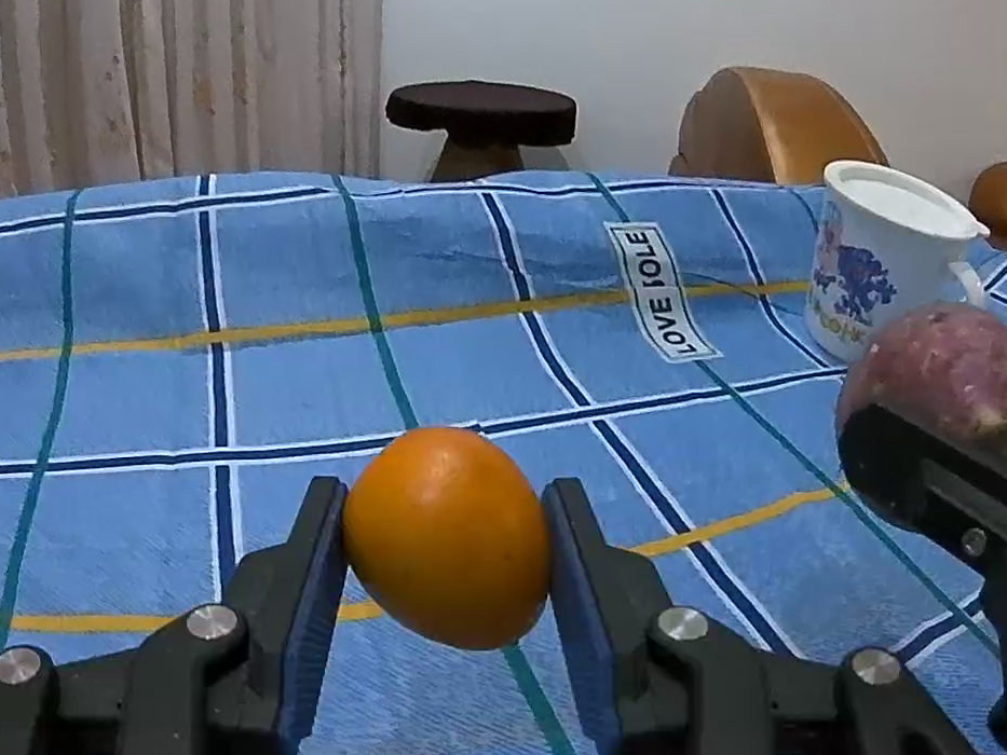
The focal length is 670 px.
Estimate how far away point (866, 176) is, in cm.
32.9
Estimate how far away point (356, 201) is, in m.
0.342
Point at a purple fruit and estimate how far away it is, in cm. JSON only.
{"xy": [951, 364], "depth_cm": 10.1}
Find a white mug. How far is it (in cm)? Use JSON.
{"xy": [892, 237], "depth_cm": 27.8}
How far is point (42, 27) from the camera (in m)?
1.030
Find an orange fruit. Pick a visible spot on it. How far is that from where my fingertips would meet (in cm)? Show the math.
Where the fingertips would meet: at (437, 499), depth ≈ 13.1 cm
Orange fruit: at (441, 519), depth ≈ 10.2 cm
Ahead = object depth - fingertip depth = 10.2 - 13.1 = -2.9 cm
Right of the fingertips ≈ 0.1 cm
Down from the fingertips ≈ -0.4 cm
Straight-line distance = √(ahead² + right² + down²) = √((-2.9)² + 0.1² + (-0.4)²) = 2.9 cm
